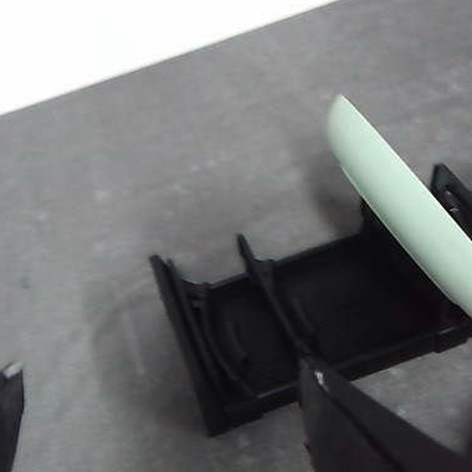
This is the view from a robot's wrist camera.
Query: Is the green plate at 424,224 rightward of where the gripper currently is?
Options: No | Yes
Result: Yes
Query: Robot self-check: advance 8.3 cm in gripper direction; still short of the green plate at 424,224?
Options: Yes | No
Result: Yes
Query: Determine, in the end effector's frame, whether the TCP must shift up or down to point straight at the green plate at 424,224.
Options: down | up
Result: down
